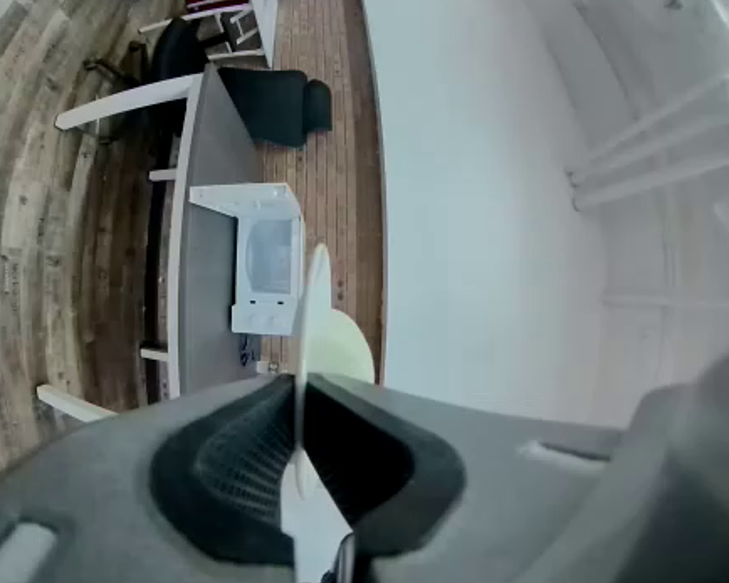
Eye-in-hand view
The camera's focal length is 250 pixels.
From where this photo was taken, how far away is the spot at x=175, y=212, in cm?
About 51.8 cm.
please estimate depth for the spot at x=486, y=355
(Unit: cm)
145.5 cm, roughly.
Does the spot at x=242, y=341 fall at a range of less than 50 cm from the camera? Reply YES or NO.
NO
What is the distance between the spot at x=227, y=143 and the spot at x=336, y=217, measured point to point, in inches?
30.1 in
